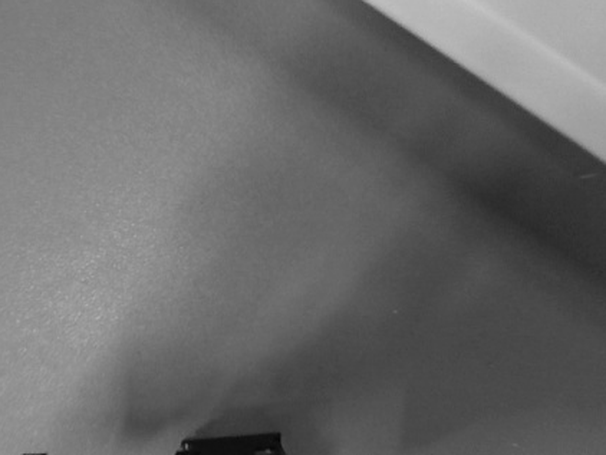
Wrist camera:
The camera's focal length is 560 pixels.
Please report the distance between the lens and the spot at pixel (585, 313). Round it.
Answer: ~7 inches
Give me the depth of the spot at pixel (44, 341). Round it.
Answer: ~7 inches
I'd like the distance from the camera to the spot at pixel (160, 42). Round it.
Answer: ~7 inches
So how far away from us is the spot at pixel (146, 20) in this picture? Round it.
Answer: ~7 inches
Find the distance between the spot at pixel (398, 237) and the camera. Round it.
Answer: ~7 inches
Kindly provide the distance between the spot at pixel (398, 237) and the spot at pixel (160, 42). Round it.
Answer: ~4 inches
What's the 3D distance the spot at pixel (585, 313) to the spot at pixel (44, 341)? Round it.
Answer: ~7 inches
